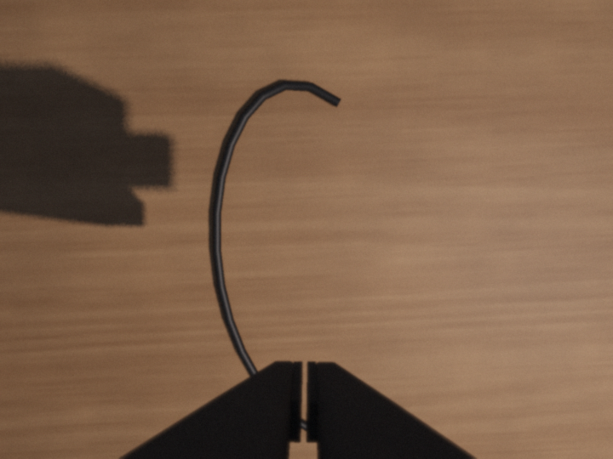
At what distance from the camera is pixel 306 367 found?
0.224m

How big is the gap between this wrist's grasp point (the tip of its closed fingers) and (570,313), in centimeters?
16.5

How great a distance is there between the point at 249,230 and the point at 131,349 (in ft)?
0.265

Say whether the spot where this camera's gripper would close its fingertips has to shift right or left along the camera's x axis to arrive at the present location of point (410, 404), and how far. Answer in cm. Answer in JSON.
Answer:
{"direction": "right", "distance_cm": 5.2}

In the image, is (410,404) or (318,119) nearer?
(318,119)

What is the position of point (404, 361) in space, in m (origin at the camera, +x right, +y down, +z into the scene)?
(0.048, 0.064, 0.224)

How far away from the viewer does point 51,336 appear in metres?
0.218

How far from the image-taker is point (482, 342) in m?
0.224

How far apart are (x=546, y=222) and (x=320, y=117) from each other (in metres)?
0.115

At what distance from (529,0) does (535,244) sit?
10.7 cm

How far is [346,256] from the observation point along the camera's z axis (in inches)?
8.47

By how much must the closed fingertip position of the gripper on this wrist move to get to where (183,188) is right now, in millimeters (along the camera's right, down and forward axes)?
(-55, -56, 91)

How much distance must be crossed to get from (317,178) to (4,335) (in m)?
0.164

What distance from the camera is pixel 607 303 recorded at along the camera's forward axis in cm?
22.2

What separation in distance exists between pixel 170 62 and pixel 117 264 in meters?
0.094

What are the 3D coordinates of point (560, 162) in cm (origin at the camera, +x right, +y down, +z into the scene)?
(11.5, -3.0, 21.0)

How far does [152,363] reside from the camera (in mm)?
222

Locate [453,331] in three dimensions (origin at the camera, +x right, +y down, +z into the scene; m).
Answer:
(0.071, 0.049, 0.223)

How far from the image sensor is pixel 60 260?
212mm

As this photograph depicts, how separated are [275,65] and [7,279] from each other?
0.513ft

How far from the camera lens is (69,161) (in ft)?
0.673

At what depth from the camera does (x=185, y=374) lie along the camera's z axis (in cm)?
22.3
